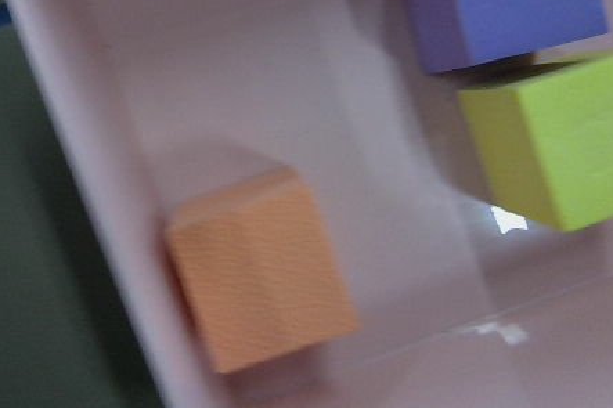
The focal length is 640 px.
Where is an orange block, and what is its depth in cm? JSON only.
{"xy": [248, 244], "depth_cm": 25.5}
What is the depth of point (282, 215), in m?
0.256
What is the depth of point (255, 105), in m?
0.315
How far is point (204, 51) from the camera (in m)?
0.313
